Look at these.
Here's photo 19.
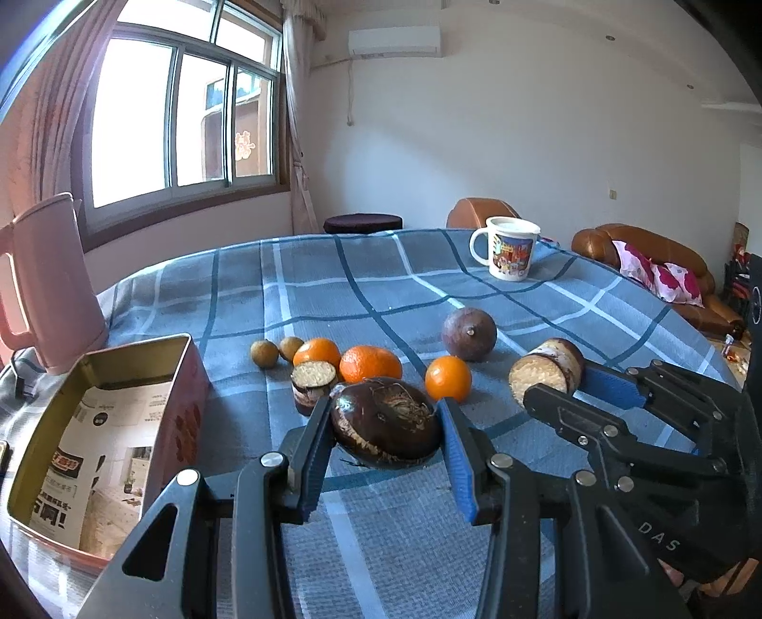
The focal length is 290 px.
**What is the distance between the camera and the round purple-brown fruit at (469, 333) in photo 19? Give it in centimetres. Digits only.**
23.0

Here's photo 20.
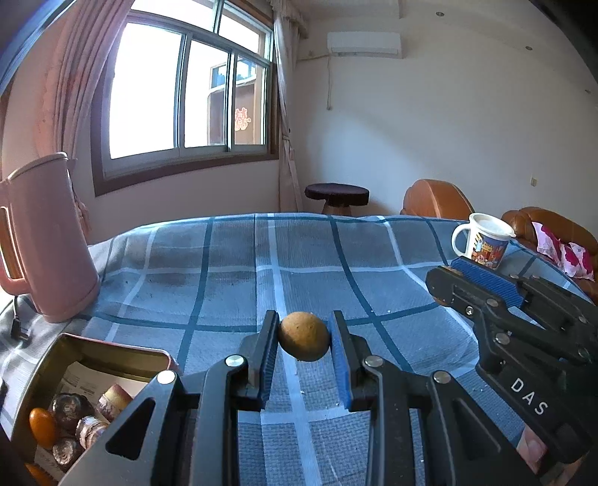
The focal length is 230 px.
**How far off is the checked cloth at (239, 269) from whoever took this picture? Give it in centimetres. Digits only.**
31.1

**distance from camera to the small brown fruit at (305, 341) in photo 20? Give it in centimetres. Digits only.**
9.9

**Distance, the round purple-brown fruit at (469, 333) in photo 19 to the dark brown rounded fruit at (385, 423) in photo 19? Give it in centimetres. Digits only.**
15.4

